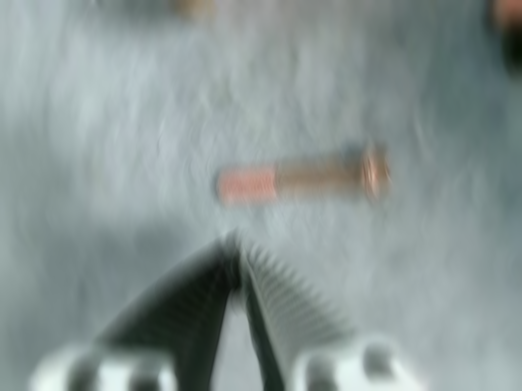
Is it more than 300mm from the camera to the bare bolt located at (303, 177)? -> Nope.
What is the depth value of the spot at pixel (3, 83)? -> 183mm.
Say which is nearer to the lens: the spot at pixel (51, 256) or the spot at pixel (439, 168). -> The spot at pixel (439, 168).
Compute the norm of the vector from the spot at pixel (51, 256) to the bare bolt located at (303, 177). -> 149mm.
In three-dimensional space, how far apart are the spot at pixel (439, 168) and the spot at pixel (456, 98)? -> 29mm.
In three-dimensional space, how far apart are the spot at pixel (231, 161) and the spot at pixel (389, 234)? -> 80mm.
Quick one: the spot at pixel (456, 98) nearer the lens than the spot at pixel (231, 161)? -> Yep.
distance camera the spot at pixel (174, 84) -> 168mm.
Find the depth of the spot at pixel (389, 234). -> 169mm.
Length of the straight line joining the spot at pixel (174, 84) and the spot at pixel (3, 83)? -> 91mm.
